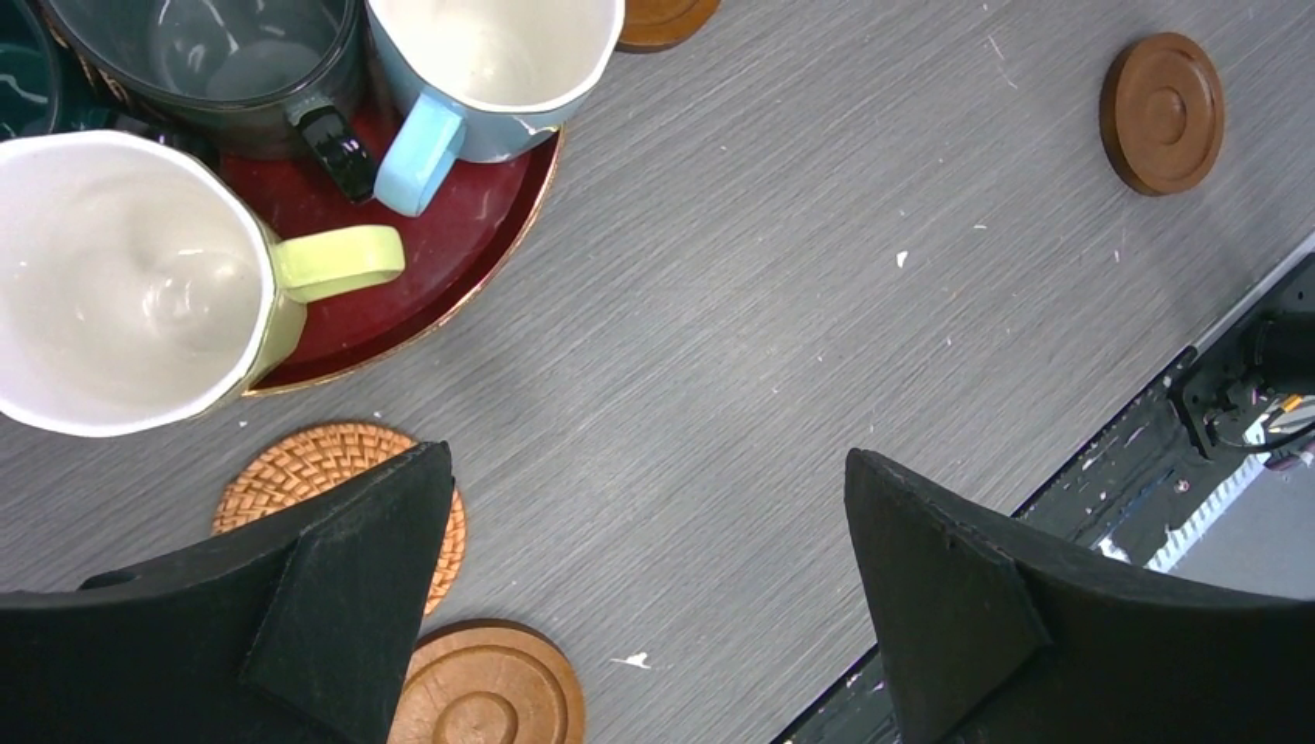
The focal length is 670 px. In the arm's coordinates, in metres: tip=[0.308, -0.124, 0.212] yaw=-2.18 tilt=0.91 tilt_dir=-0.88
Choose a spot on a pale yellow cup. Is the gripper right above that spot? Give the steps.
Pale yellow cup: pixel (140, 279)
Going straight down, the gripper lands at: (525, 408)
Offset right in the image ≈ -0.155 m
Offset up in the image ≈ 0.056 m
Image right, in the arm's axes = (cos(yaw), sin(yaw)) = (cos(-2.18), sin(-2.18)) = (-0.572, -0.820)
Image up, in the arm's axes = (-sin(yaw), cos(yaw)) = (0.820, -0.572)
Move = offset right × image right + offset up × image up = -0.155 × (-0.572, -0.820) + 0.056 × (0.820, -0.572) = (0.135, 0.095) m
Target = tip + move = (0.308, -0.124) + (0.135, 0.095) = (0.443, -0.029) m
Distance to move = √(0.135² + 0.095²) = 0.165 m
Lined up (within 0.02 m)? 0.165 ≥ 0.02, so no
